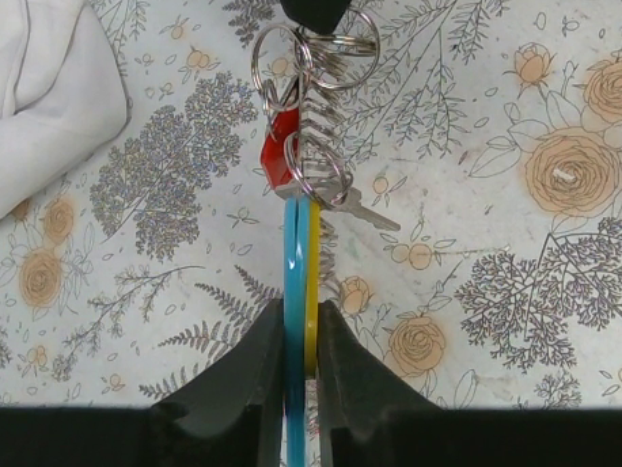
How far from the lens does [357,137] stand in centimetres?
27.6

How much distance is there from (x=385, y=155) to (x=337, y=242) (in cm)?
5.0

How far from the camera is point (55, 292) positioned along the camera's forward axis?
34.4 centimetres

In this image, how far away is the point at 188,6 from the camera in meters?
0.330

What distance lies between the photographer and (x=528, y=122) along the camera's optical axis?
0.245 m

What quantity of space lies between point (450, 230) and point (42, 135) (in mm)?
240

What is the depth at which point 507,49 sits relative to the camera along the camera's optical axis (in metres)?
0.253

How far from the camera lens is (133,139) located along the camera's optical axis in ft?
1.095

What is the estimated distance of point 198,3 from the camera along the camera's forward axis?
32.8 cm

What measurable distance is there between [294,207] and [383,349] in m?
0.155

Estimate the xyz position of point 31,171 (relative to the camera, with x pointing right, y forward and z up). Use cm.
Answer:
(-17.2, 32.4, 3.8)

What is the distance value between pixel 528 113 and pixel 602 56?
0.039m

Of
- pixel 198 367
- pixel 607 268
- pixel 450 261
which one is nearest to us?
pixel 607 268

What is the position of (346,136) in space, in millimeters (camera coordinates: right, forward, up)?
(19, 279, 51)

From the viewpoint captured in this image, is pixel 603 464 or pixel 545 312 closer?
pixel 603 464

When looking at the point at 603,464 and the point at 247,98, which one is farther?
the point at 247,98

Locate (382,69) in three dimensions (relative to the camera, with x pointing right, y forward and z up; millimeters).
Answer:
(37, 276, 85)

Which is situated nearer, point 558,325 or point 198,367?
point 558,325

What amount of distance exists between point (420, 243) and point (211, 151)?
13.4cm

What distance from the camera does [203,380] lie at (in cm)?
9.0

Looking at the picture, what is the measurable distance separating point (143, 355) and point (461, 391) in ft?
0.599

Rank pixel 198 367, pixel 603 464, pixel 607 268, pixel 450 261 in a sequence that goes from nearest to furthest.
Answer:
pixel 603 464, pixel 607 268, pixel 450 261, pixel 198 367

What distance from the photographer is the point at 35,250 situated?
0.355 meters
